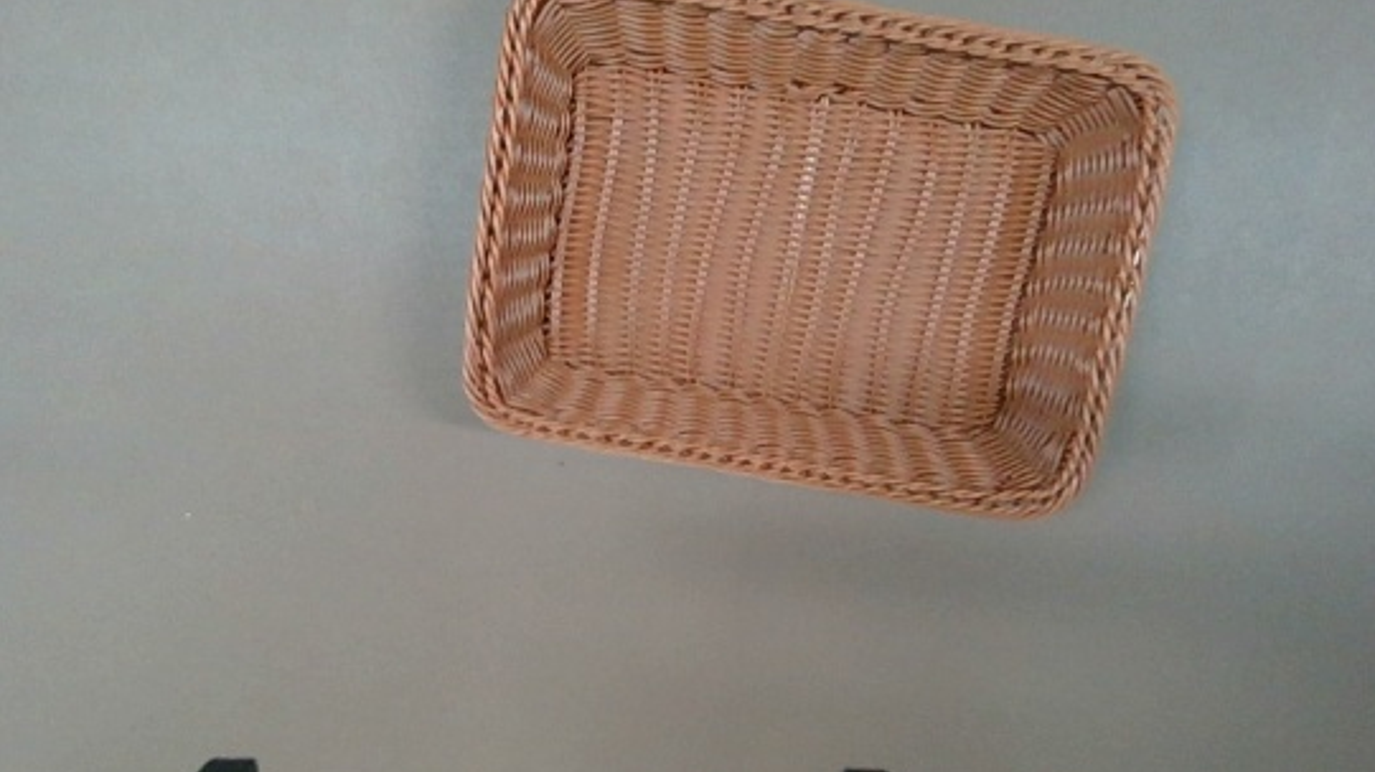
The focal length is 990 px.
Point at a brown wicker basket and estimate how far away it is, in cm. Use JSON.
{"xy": [804, 237], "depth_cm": 56.5}
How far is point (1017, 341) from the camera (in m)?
0.570
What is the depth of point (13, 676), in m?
0.631
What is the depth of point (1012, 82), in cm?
50.9
